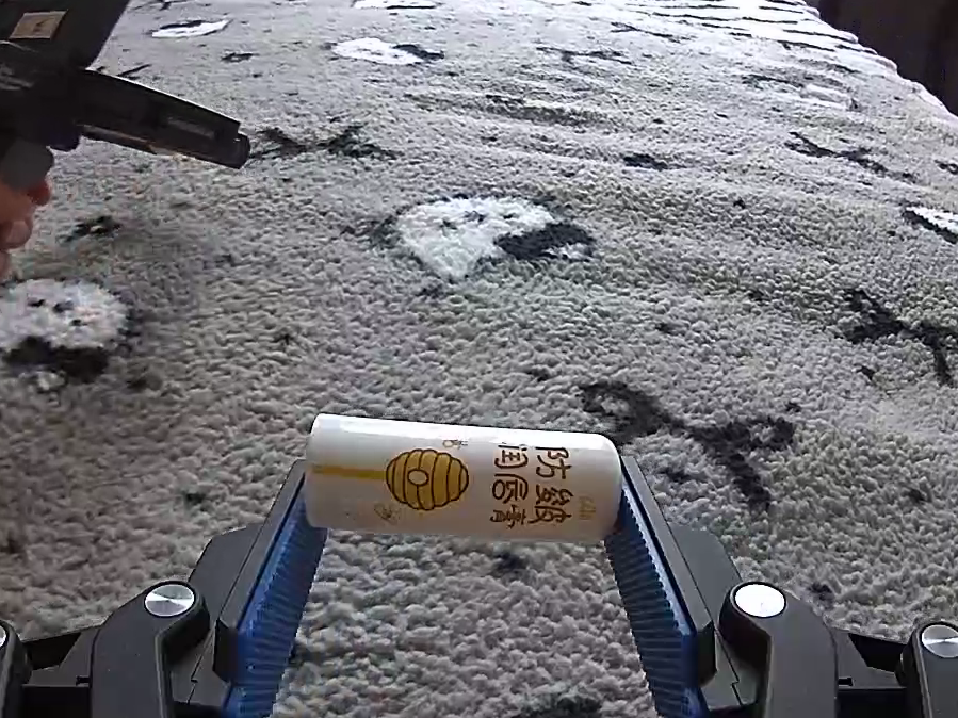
Question: Can u tell how long the white lip-balm tube is
Answer: 5.2 centimetres

Question: Teleop here, how wide is the white lip-balm tube so I can set the jaws?
Answer: 1.9 centimetres

Question: For this image, determine the depth of the white lip-balm tube.
Answer: 10.4 centimetres

